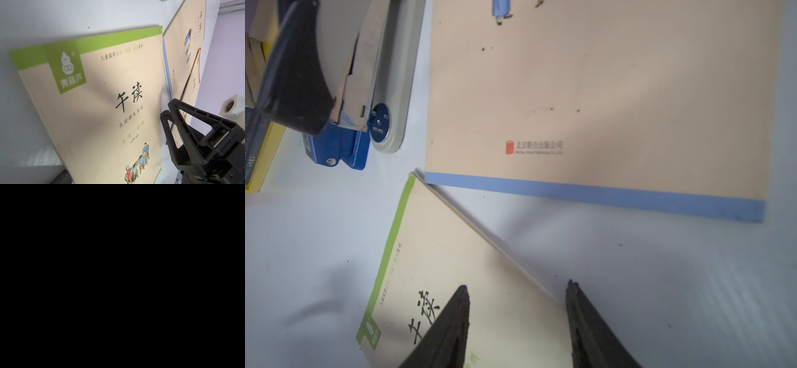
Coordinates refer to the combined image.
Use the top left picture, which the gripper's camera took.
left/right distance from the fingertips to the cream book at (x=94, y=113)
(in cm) 2.5 left
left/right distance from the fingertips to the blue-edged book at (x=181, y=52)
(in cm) 10.7 right
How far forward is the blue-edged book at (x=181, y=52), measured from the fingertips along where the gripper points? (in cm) 19.5
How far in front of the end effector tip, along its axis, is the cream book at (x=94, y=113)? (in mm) 25
